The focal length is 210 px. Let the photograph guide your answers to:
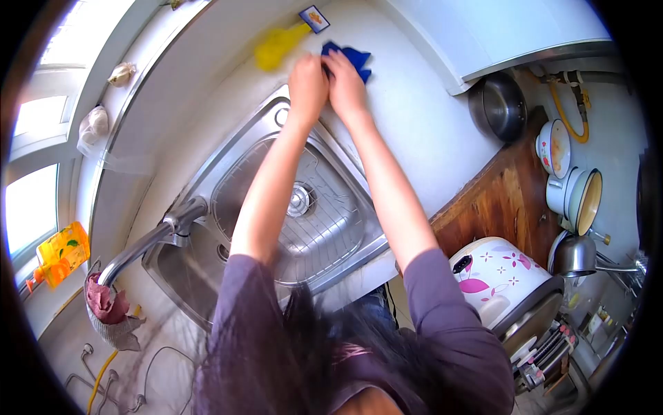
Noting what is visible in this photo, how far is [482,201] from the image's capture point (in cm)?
35.7

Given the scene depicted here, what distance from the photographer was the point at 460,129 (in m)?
0.37

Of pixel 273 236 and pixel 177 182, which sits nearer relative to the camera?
pixel 273 236

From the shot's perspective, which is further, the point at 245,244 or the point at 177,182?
the point at 177,182

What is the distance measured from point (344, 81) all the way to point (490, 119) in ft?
1.10

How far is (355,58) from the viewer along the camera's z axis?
336 mm

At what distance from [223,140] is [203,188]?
0.12 m

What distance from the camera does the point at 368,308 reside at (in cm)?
51.5

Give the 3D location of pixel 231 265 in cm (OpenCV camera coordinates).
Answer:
(-11.2, 7.1, 21.6)

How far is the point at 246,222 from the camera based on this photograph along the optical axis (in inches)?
9.51

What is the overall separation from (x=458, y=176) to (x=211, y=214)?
0.56 meters

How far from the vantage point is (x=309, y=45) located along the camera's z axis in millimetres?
327

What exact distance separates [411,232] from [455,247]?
21.9 cm

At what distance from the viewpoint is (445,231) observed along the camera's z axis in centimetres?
37.2

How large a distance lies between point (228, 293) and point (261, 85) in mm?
361

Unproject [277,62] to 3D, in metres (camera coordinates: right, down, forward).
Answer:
(-0.099, -0.268, 0.333)

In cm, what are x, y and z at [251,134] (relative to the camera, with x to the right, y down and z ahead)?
(-15.7, -13.6, 38.9)

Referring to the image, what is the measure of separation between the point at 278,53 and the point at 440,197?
44.4 centimetres

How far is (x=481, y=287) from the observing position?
0.26m

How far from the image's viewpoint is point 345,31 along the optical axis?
0.32 m
